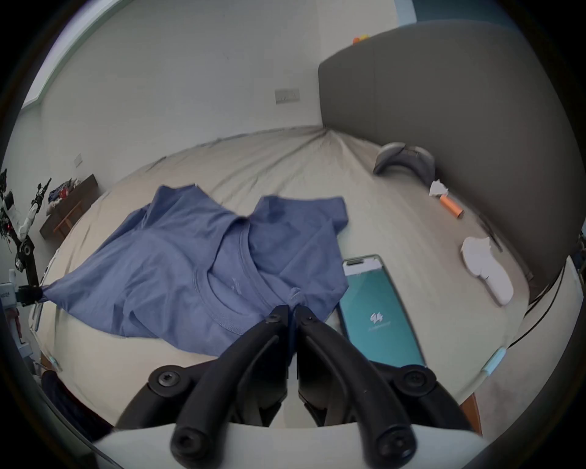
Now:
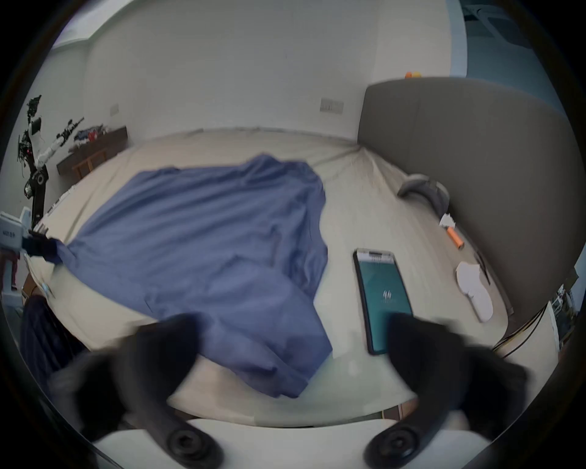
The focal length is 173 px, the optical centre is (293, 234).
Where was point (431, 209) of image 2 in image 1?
[416, 178]
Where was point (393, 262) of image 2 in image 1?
[380, 266]
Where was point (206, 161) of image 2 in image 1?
hidden
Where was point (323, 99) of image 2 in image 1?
[276, 91]
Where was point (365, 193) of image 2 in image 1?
[335, 181]
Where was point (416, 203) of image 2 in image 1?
[397, 177]
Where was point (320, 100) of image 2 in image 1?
[274, 93]
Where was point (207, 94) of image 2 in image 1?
[160, 120]
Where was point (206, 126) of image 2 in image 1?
[168, 152]
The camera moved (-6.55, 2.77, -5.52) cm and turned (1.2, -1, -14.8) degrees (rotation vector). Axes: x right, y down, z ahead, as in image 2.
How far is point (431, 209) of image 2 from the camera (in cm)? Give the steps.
In image 1: (416, 178)
Lens distortion: too large to triangulate
Depth: about 44.4 cm
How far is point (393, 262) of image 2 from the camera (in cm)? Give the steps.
In image 1: (380, 266)
Lens distortion: too large to triangulate
Depth: about 25.5 cm
